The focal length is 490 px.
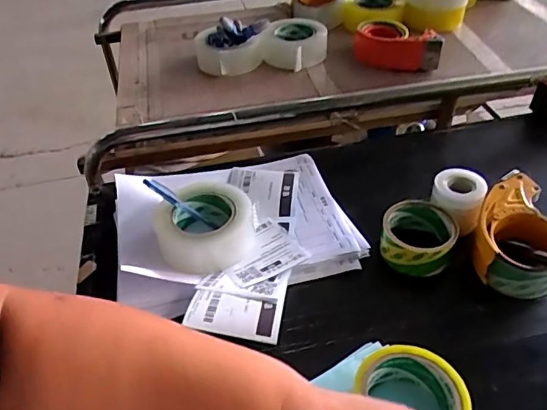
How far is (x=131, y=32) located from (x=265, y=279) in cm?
82.4

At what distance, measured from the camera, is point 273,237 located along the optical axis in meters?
0.638

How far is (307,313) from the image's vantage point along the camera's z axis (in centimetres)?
55.5

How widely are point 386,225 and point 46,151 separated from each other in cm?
191.0

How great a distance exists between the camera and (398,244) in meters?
0.578

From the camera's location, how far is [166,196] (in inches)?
24.61

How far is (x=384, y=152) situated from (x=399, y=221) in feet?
0.579

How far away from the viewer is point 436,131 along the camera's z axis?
32.49 inches

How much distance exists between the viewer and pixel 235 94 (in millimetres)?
877

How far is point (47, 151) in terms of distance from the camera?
2131mm

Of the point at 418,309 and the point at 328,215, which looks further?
the point at 328,215

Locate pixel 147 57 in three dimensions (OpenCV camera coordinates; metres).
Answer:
(-0.251, -0.294, 0.975)

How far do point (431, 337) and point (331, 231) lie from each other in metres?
0.184

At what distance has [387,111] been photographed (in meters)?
0.814

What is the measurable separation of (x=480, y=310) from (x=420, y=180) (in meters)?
0.218

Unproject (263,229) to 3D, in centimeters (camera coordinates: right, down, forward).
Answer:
(-1.3, 3.3, 64.6)

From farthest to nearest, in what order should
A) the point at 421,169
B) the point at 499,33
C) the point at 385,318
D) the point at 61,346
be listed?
1. the point at 499,33
2. the point at 421,169
3. the point at 385,318
4. the point at 61,346

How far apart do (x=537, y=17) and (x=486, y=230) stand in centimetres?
77.5

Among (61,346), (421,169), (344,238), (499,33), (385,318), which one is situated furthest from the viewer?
(499,33)

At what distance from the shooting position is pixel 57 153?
2.140m

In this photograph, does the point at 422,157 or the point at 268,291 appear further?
the point at 422,157

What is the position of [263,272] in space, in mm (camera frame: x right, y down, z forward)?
(-12, 81, 585)
